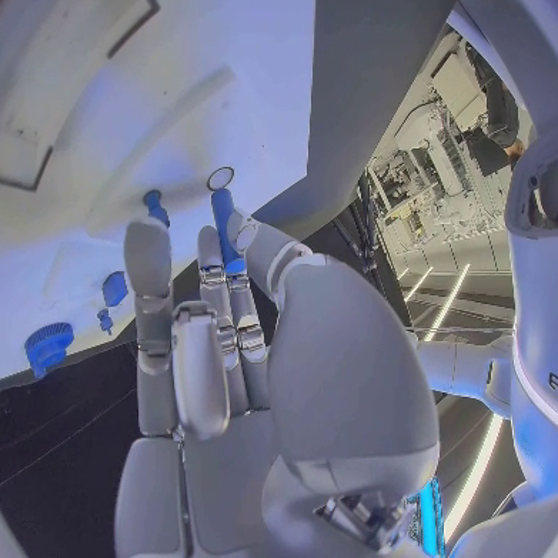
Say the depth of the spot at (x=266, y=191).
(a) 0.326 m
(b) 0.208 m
b
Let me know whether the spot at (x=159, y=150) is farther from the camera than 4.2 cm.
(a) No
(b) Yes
b
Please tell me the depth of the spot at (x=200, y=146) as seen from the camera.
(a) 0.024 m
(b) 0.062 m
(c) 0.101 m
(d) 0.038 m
c
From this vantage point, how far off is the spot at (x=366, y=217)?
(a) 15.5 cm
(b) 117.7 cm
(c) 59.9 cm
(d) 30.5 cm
c
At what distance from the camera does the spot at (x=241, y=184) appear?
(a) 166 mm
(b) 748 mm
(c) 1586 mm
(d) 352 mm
a
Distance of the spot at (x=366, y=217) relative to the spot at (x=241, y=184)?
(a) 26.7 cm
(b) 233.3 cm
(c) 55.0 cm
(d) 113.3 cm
c
